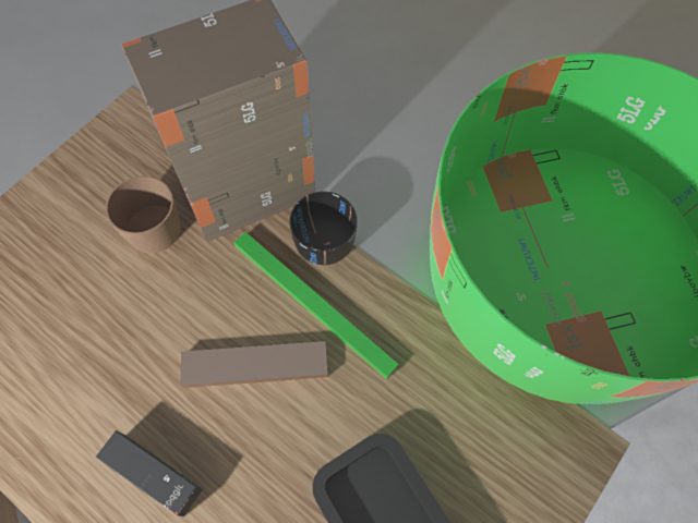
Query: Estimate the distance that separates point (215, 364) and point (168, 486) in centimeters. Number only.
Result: 9
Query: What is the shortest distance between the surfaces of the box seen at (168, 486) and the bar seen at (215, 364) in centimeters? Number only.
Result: 5
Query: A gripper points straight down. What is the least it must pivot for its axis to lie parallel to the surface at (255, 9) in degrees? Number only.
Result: 90
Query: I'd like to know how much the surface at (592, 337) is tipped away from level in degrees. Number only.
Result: 0
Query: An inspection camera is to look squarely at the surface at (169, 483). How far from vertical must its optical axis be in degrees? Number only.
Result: 0
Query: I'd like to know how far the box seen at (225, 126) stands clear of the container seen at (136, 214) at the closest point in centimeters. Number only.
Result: 1
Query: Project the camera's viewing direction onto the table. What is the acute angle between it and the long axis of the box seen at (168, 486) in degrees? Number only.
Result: 60
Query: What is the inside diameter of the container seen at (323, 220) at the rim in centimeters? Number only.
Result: 5
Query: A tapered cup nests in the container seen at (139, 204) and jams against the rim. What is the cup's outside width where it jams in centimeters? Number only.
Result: 5
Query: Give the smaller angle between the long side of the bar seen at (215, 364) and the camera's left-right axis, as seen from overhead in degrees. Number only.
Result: 5
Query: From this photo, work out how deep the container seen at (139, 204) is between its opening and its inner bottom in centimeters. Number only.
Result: 4
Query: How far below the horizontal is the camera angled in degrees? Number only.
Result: 66
